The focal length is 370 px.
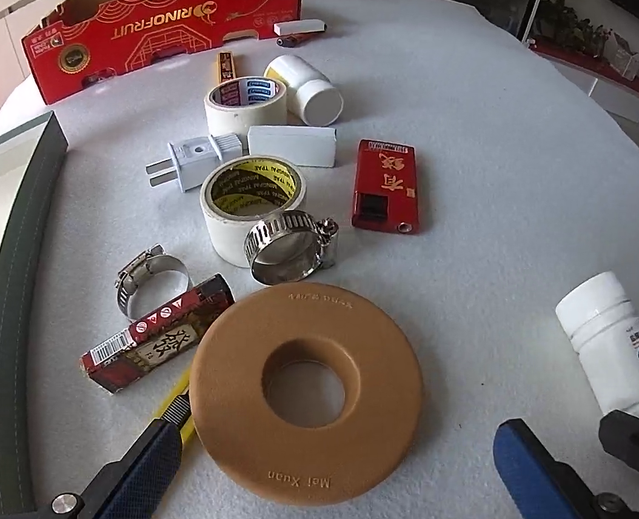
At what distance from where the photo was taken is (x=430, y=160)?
0.766ft

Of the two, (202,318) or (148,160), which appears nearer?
(202,318)

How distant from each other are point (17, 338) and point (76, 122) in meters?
0.217

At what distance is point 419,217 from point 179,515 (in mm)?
185

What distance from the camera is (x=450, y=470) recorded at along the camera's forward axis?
12.2 centimetres

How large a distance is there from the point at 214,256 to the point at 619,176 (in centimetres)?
35.2

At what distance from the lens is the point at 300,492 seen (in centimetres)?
10.2

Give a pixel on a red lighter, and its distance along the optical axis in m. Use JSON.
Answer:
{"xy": [386, 185], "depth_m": 0.199}

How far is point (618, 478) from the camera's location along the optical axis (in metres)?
0.113

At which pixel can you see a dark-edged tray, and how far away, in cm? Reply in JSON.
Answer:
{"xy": [19, 291], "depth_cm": 15.1}

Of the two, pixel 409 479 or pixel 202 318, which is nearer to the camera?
pixel 409 479

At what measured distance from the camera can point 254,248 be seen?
0.149 m

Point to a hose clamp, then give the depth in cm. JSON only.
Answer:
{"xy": [289, 246], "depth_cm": 15.3}

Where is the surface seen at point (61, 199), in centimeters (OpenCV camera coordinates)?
(-17.3, -4.7, 20.6)

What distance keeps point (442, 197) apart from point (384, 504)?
16.8cm

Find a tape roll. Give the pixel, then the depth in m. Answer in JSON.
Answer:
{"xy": [250, 194], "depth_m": 0.194}

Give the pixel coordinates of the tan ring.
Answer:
(307,391)

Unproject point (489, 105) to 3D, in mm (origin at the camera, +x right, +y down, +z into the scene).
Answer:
(151, -146, 296)

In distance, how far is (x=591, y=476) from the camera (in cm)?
11.5

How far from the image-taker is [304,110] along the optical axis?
0.228m

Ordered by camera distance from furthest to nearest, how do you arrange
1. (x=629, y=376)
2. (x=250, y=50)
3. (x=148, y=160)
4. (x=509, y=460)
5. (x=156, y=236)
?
(x=250, y=50)
(x=148, y=160)
(x=156, y=236)
(x=629, y=376)
(x=509, y=460)

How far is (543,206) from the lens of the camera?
0.218m
